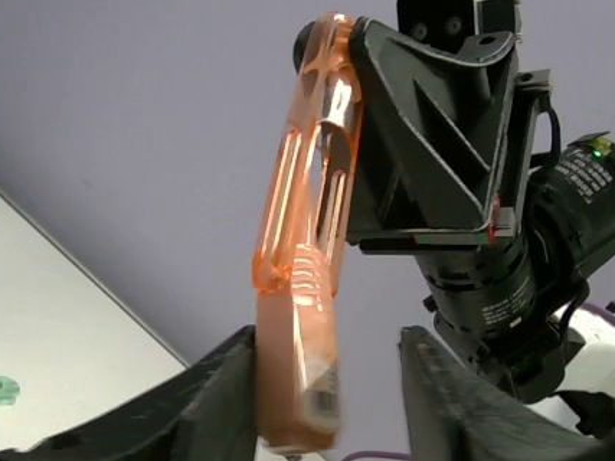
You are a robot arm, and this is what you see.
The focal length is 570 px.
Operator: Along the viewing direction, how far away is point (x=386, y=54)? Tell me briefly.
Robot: From where the picture was taken, point (x=386, y=54) is about 165 mm away.
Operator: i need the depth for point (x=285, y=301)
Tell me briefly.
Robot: Along the camera's viewing axis, point (x=285, y=301) is 125 mm out.
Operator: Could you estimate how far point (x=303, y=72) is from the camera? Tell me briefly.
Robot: Measured from the camera, point (x=303, y=72) is 155 mm away.
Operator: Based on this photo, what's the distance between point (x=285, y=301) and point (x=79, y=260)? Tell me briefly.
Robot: Point (x=285, y=301) and point (x=79, y=260) are 753 mm apart.
